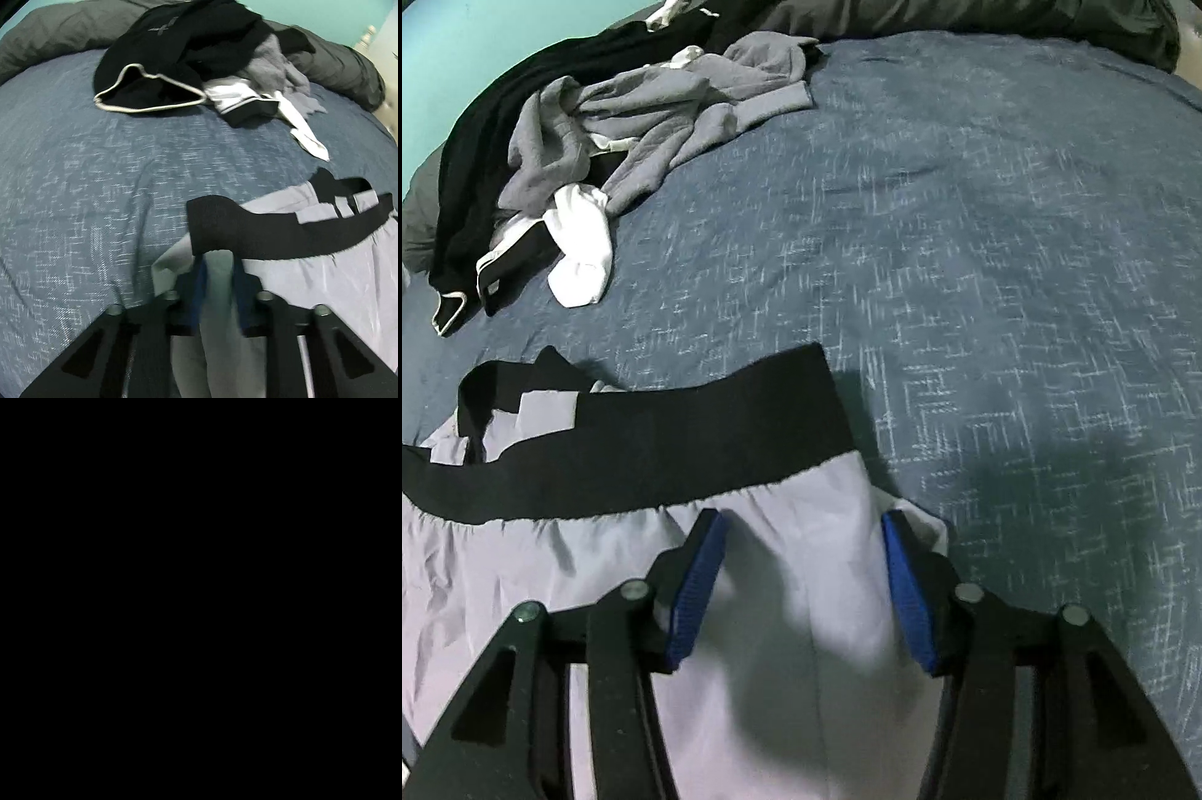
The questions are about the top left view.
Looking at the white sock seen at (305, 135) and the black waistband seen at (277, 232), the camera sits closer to the black waistband.
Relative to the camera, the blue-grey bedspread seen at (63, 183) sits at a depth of 16.5 centimetres.
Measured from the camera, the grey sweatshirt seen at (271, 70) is 27.2 centimetres away.
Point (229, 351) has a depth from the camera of 8.9 centimetres.
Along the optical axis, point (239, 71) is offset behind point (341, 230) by 10.1 centimetres.
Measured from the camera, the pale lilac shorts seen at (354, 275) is 14.2 centimetres away.
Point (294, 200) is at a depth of 19.6 centimetres.
